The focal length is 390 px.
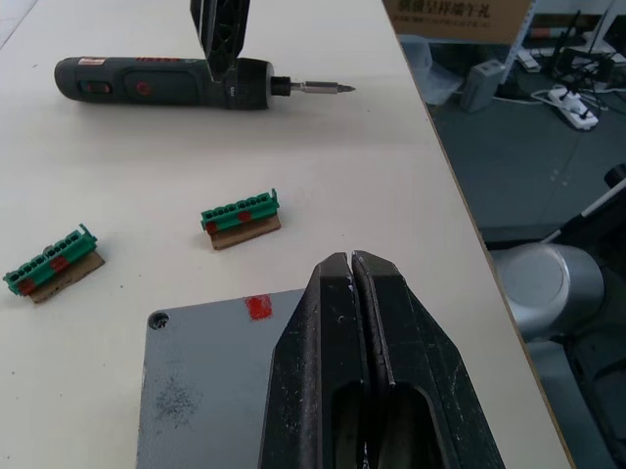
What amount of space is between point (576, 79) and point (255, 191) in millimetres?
1683

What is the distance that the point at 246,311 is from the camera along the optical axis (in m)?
0.152

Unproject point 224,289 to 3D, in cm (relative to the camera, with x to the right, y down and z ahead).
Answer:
(-5.2, 3.2, 22.1)

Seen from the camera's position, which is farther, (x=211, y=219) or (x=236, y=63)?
(x=236, y=63)

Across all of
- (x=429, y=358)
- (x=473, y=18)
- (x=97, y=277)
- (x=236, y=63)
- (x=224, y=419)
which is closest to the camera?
(x=429, y=358)

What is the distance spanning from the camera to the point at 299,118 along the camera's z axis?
311 millimetres

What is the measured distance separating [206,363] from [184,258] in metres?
0.106

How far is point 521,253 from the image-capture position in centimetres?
36.5

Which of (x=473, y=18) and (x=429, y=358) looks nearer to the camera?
(x=429, y=358)

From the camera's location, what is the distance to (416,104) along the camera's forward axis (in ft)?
1.079

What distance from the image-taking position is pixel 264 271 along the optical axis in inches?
9.00

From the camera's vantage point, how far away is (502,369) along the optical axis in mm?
197

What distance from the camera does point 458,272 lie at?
0.231m

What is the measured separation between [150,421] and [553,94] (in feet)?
5.507

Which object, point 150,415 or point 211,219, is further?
point 211,219

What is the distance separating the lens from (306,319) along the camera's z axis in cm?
7.0

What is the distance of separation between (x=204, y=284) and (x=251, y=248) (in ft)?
0.116

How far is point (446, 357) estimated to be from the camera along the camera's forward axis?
0.063 metres

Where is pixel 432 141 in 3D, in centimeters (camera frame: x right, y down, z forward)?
(9.2, -7.2, 30.0)

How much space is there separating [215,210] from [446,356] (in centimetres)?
19.0

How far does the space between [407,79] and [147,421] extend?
0.334 m

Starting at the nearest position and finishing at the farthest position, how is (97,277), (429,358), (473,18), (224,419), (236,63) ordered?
(429,358)
(224,419)
(97,277)
(236,63)
(473,18)

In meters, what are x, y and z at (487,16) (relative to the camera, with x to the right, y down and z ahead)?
(0.554, -0.698, 1.225)
